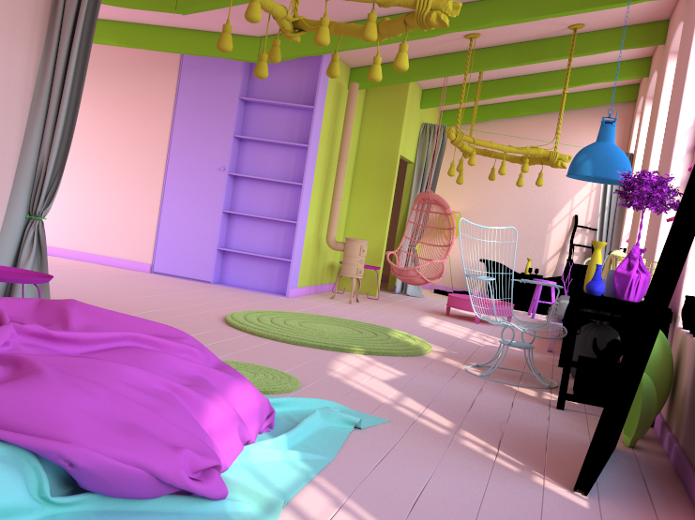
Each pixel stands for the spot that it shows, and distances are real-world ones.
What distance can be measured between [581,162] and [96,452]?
484 centimetres

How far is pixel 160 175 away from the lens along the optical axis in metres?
10.6

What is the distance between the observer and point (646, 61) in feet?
39.9

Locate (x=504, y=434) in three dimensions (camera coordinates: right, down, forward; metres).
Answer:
(0.90, 1.00, 4.72)

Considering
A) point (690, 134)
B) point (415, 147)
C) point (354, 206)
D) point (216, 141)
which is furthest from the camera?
point (415, 147)

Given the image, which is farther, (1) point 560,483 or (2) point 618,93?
(2) point 618,93

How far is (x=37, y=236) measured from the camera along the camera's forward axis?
5865 millimetres

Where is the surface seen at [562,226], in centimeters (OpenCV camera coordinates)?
(381, -60, 1463)

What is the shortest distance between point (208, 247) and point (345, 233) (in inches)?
99.2

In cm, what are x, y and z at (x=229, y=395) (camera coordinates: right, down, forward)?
(-54, 62, 379)

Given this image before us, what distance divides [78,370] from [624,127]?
1295cm

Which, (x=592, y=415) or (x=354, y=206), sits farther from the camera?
(x=354, y=206)

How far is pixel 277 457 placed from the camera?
3617 mm

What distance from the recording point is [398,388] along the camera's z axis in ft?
18.4

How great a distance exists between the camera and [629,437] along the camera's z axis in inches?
193

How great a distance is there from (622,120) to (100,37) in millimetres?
8877

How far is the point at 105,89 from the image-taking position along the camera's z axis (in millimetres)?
10780

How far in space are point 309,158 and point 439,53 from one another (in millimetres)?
2324

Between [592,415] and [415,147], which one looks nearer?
[592,415]

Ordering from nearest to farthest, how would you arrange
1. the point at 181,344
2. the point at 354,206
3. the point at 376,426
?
the point at 181,344 → the point at 376,426 → the point at 354,206

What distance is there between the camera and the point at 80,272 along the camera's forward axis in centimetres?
962

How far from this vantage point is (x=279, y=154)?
411 inches

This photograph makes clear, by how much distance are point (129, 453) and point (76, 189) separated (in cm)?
879
